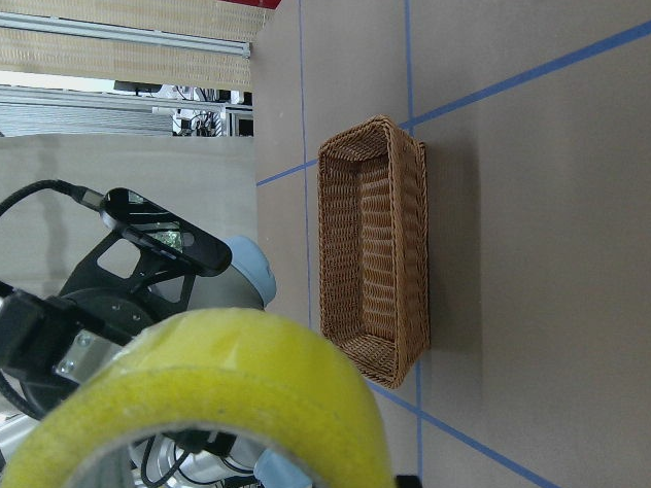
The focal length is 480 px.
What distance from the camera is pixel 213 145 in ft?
5.61

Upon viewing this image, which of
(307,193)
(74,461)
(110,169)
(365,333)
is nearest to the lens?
(74,461)

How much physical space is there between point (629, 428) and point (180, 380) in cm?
41.5

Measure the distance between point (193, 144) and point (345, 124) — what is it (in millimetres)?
998

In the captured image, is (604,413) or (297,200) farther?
(297,200)

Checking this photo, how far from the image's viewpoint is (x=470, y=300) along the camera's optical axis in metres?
0.55

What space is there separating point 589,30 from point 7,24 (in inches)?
50.38

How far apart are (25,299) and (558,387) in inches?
17.27

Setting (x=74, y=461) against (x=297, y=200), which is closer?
(x=74, y=461)

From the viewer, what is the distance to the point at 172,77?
159.9 cm

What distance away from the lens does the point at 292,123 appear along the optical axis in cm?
108.8

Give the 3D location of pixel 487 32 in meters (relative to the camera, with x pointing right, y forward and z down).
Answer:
(0.175, 0.513, -0.229)

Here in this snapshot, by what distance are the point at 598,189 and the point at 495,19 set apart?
22.2 centimetres

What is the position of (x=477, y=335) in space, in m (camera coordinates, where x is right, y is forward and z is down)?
(0.174, 0.545, 0.105)

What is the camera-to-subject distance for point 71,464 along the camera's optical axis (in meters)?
0.10

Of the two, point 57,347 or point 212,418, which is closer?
point 212,418

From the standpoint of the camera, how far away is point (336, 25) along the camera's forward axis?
85.7cm

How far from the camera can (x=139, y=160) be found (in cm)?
161.6

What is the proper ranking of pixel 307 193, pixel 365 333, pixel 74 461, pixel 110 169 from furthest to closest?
pixel 110 169
pixel 307 193
pixel 365 333
pixel 74 461

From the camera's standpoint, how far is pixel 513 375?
49.8 cm

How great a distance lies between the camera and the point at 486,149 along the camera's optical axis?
521mm

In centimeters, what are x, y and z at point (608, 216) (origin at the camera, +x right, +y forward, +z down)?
(23.5, 39.5, -2.3)

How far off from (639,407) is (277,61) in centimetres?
104.6
